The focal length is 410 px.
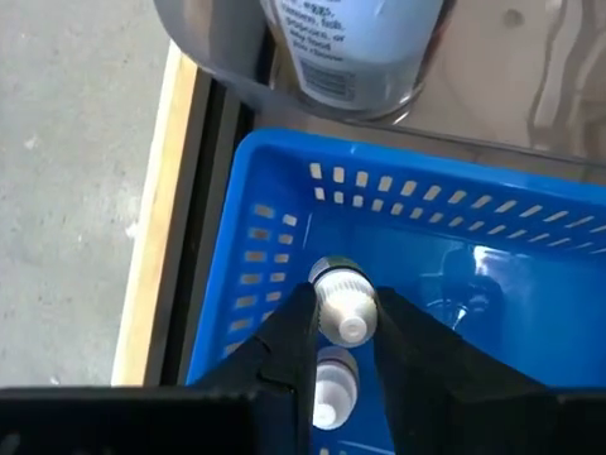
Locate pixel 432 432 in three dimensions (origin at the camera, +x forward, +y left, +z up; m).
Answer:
(0.063, -0.020, -0.032)

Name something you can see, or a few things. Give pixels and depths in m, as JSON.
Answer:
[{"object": "small white-capped vial", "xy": [344, 307], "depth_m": 0.092}, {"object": "blue tray", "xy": [556, 240], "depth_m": 0.137}]

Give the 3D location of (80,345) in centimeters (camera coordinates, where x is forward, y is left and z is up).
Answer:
(95.9, 52.5, -27.8)

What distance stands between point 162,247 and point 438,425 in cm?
12.1

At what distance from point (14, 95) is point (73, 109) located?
0.564 ft

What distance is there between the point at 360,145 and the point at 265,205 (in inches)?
1.33

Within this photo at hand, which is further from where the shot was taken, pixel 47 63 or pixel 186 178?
pixel 47 63

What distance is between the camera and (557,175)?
6.00 inches

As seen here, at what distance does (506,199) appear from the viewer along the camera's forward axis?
0.366 ft

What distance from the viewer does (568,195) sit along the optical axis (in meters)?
0.101

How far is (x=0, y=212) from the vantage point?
1008 millimetres

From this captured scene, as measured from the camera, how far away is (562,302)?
0.150 meters

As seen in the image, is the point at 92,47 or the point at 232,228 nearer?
the point at 232,228

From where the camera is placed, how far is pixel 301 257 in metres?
0.158

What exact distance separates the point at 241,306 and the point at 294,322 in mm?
41

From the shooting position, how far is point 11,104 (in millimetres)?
1027

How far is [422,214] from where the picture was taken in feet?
0.464
